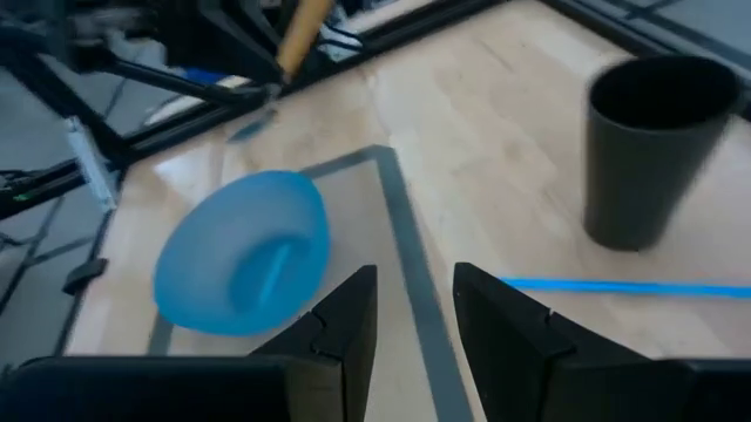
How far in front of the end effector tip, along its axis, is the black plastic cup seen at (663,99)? Still 16.8 centimetres.
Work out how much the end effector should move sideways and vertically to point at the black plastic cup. Correction is 18.1 centimetres right and 3.9 centimetres up.
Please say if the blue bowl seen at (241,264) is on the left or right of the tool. I'd say left.
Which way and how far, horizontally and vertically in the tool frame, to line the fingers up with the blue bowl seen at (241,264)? Go 15.8 centimetres left and 14.0 centimetres down.
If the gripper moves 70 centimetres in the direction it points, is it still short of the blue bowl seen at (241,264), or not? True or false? false
